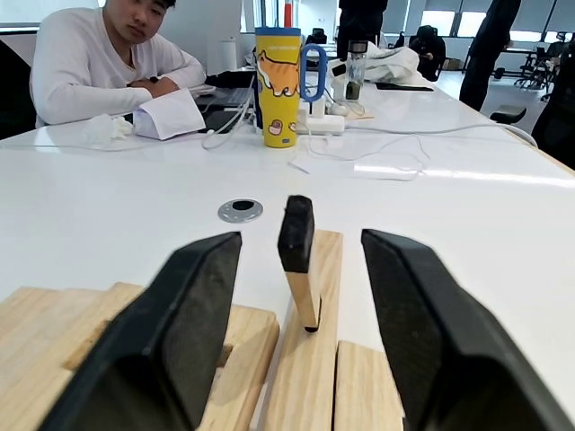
The camera is separated from the spot at pixel (442, 146) by 22.6 inches.
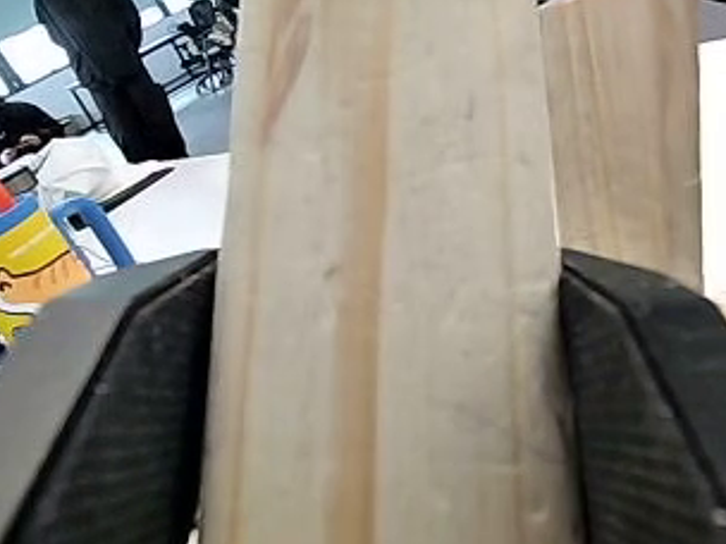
The camera is separated from the leg @ (395, 196) by 3.3 inches.
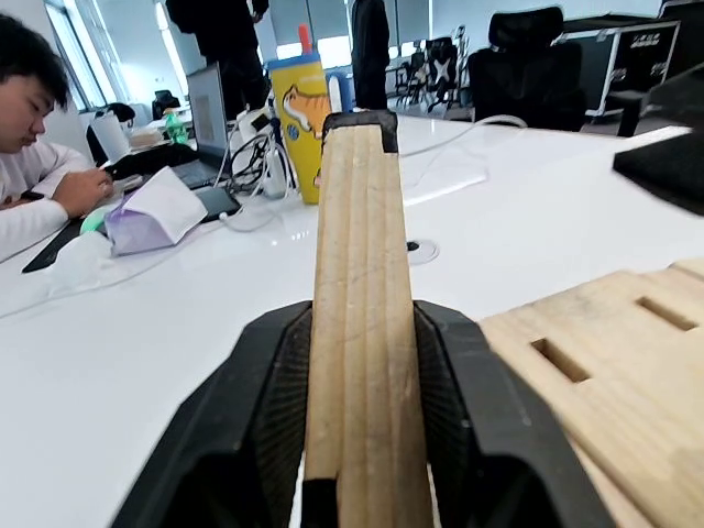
The camera is separated from the spot at pixel (678, 175) by 4.1 inches.
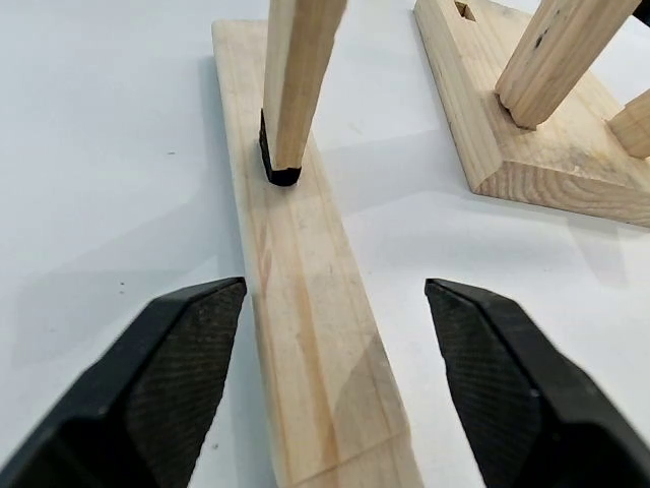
The camera is separated from the short black-tipped crossbar @ (295, 81) by 3.2 inches.
